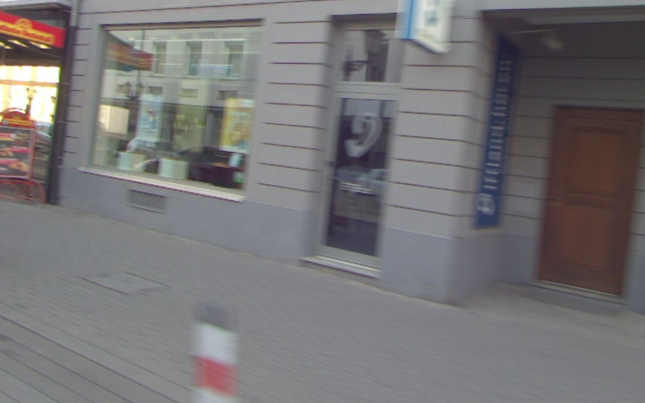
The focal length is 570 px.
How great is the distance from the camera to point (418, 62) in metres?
6.83

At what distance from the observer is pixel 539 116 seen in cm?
793

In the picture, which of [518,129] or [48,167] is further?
[48,167]

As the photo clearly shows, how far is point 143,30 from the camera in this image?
10.0 m

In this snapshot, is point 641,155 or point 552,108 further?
point 552,108

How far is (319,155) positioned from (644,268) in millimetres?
4472

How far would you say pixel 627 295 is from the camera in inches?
291

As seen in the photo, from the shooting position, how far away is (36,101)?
1810cm

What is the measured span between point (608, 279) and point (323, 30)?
5.02 metres

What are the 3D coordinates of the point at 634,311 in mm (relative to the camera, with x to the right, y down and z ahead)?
(4025, 1363, 7228)

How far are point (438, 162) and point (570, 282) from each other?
2.83 m

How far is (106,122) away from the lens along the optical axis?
36.2 ft

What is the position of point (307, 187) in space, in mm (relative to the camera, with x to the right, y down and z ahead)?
(-188, -188, 7803)

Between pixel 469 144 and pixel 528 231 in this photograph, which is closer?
pixel 469 144

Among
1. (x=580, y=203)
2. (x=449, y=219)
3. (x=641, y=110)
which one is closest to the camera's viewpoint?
(x=449, y=219)

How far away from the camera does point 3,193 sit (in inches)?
494

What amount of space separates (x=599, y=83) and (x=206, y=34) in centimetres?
626

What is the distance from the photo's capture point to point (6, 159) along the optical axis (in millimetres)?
10873

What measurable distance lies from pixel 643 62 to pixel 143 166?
26.9 feet

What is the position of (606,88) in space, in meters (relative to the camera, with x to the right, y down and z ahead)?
(3.83, -1.47, 7.42)

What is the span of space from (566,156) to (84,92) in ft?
27.7

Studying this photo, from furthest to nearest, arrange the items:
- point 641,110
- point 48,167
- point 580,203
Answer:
point 48,167
point 580,203
point 641,110

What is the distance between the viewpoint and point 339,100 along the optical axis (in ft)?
25.6
